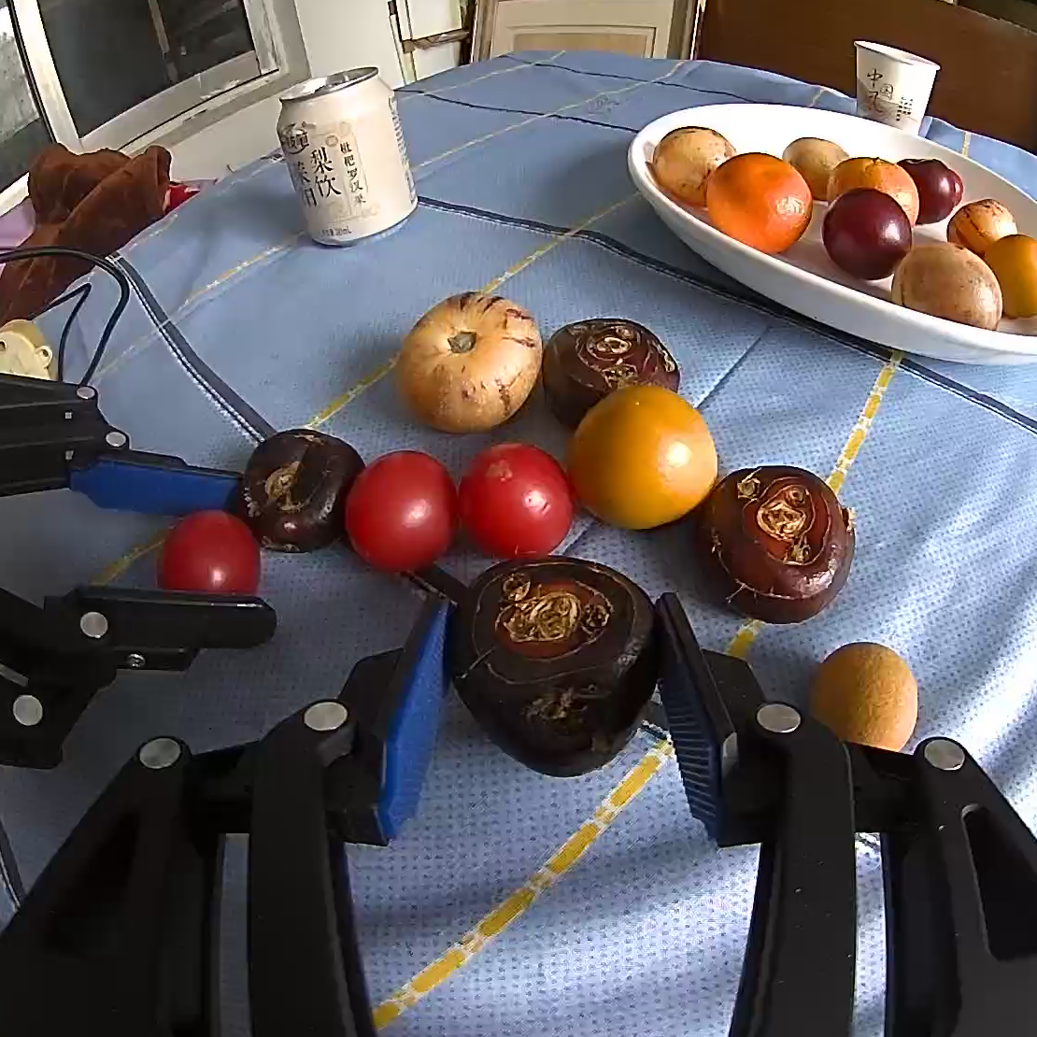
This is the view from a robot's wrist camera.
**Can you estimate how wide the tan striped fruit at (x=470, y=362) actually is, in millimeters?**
roughly 45 mm

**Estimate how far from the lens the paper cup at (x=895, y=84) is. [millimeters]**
roughly 314 mm

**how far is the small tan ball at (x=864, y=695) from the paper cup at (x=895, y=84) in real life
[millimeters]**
roughly 448 mm

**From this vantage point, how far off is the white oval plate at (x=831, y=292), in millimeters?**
roughly 166 mm

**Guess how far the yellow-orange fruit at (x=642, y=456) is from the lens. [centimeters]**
roughly 13.5 cm

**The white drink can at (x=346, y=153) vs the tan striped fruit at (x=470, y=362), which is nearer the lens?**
the tan striped fruit

